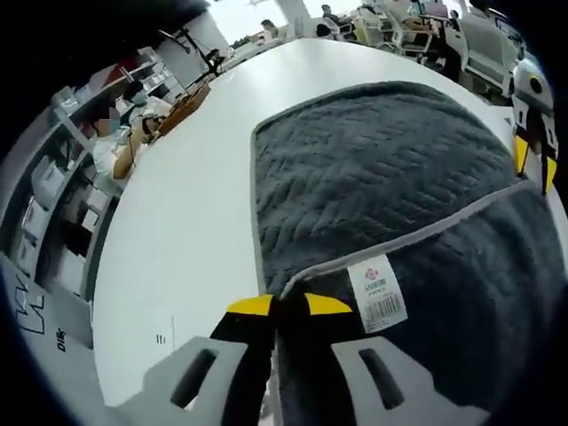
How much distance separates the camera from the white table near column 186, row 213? 26.8cm
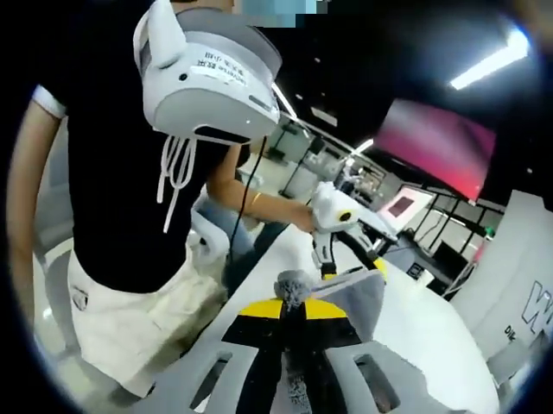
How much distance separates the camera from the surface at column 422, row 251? 225.1cm
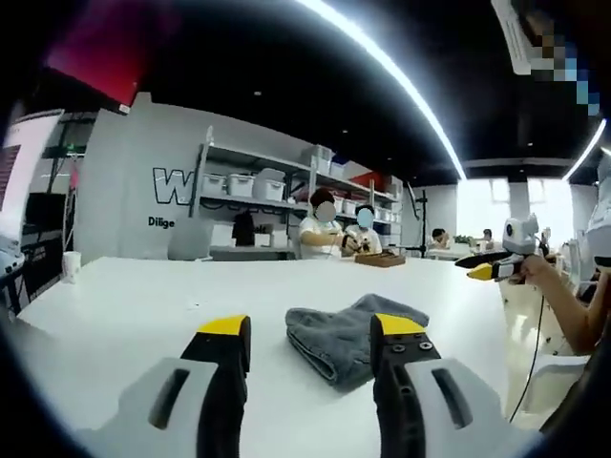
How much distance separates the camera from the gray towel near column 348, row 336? 26.2cm
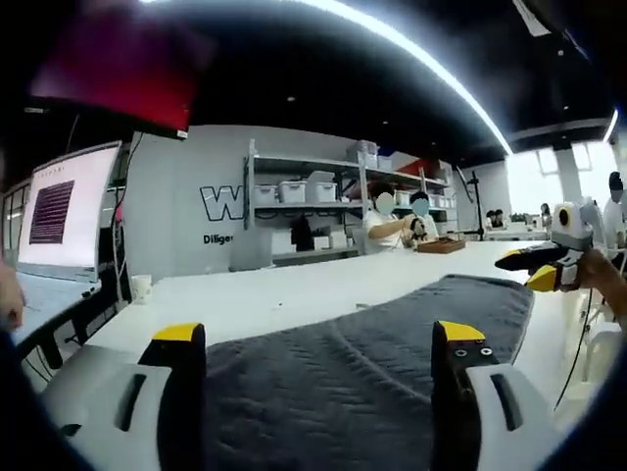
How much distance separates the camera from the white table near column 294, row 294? 60.6cm
